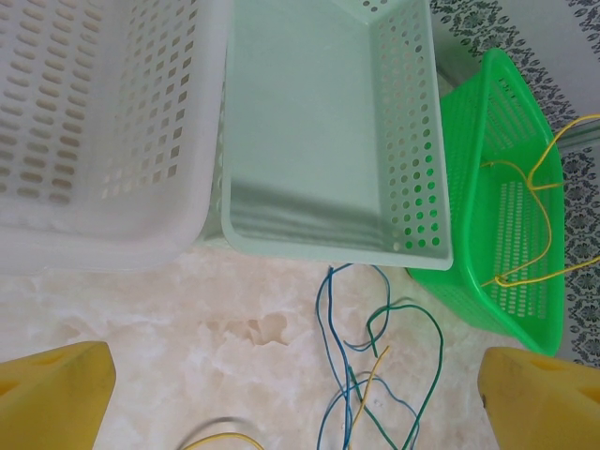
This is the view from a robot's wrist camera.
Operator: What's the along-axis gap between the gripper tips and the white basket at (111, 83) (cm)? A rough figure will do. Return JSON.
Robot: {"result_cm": 20}
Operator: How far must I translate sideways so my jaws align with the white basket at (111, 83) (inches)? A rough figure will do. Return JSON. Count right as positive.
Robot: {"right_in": -5}
